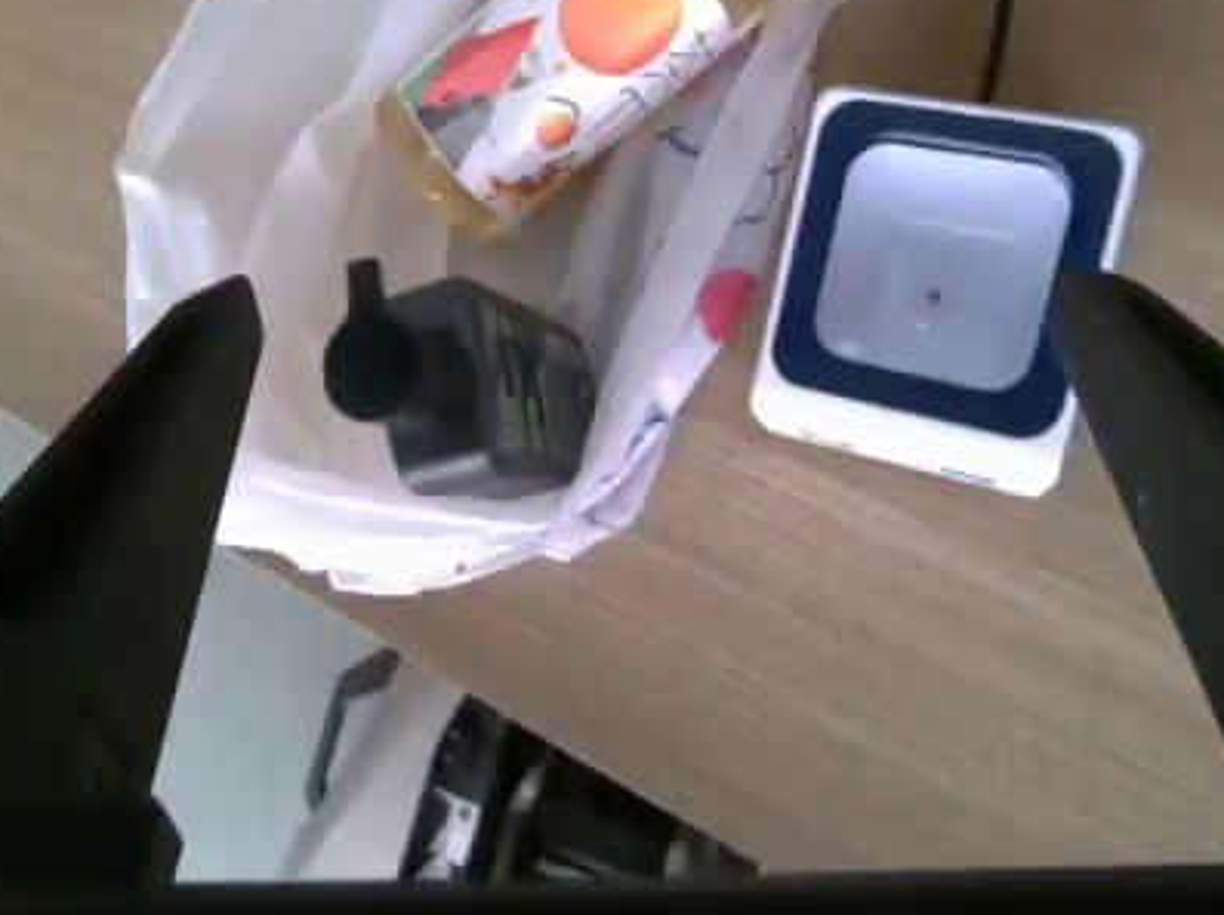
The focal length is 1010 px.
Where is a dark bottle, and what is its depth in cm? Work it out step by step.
Pixel: (473, 383)
Endpoints: (431, 493), (483, 284)
Size in pixels = √((483 − 431)² + (493 − 284)²) = 215 px
Physical size ≈ 6.4 cm
Depth = focal length × physical size ÷ size in pixels = 1010 × 6.4 ÷ 215 = 30.1 cm
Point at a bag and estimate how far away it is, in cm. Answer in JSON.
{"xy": [217, 174], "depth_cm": 38.1}
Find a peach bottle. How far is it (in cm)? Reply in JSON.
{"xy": [571, 56], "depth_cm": 34.1}
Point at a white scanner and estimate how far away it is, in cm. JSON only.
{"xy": [938, 284], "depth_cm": 29.3}
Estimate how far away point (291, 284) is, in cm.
39.3
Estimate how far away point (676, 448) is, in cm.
37.5
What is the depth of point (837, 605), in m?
0.350
